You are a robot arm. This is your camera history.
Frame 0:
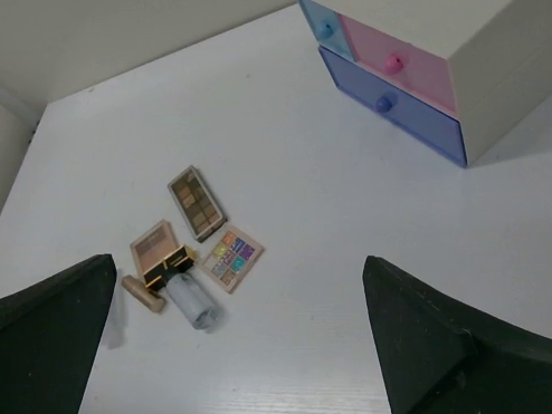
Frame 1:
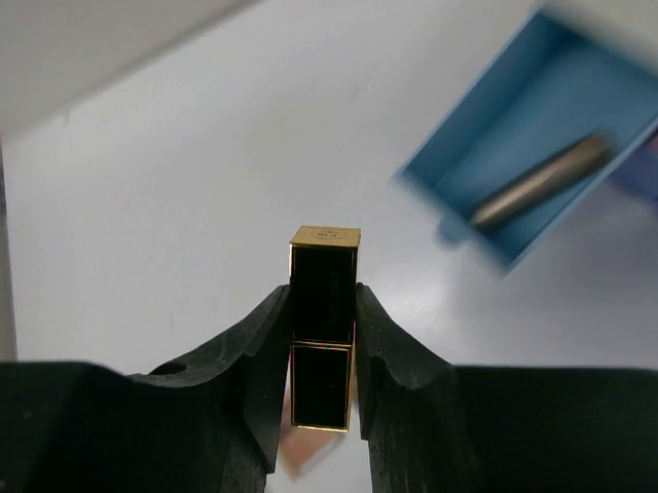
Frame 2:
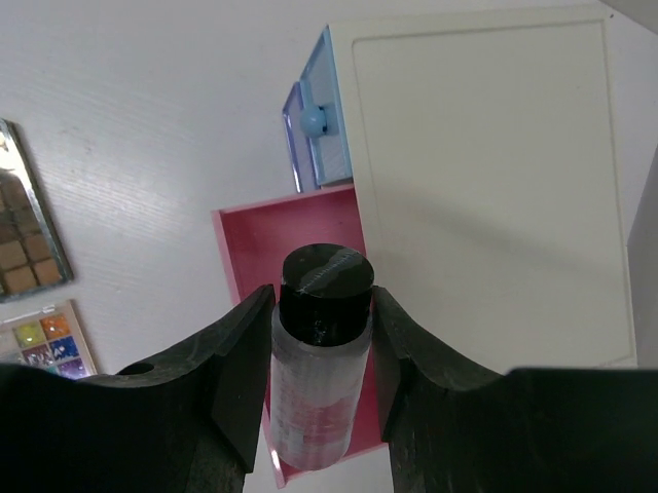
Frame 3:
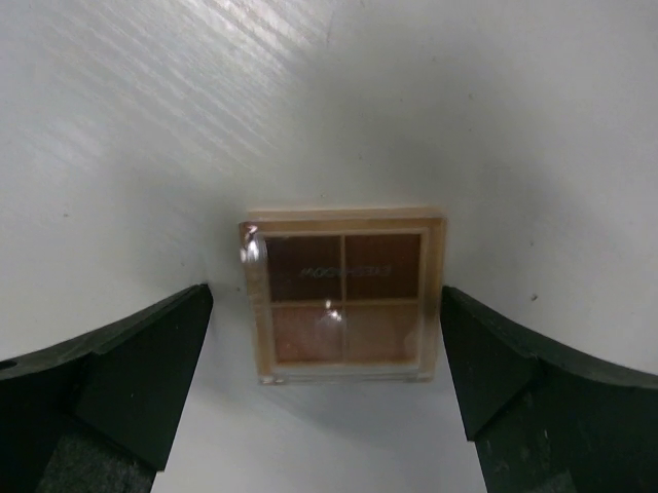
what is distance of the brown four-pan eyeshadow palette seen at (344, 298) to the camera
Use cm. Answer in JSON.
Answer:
{"value_cm": 14.7}
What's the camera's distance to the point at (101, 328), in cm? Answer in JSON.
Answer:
{"value_cm": 10.0}
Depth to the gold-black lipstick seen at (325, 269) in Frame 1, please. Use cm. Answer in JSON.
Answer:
{"value_cm": 13.6}
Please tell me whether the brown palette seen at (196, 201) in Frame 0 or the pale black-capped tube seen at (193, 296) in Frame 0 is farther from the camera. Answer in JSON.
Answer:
{"value": "brown palette"}
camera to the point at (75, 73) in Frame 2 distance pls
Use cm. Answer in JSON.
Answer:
{"value_cm": 31.0}
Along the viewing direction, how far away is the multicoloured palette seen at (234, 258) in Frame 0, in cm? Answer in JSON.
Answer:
{"value_cm": 55.2}
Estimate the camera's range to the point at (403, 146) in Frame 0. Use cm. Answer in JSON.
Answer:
{"value_cm": 52.8}
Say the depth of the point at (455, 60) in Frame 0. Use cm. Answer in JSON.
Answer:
{"value_cm": 36.7}
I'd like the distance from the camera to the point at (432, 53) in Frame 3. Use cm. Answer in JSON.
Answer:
{"value_cm": 12.1}
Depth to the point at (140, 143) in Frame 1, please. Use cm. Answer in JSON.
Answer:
{"value_cm": 49.5}
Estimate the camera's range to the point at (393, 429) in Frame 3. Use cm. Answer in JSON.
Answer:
{"value_cm": 17.8}
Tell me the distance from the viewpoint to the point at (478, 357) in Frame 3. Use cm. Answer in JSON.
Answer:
{"value_cm": 10.9}
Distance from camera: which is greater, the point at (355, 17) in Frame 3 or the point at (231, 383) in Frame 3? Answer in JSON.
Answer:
{"value": "point at (231, 383) in Frame 3"}
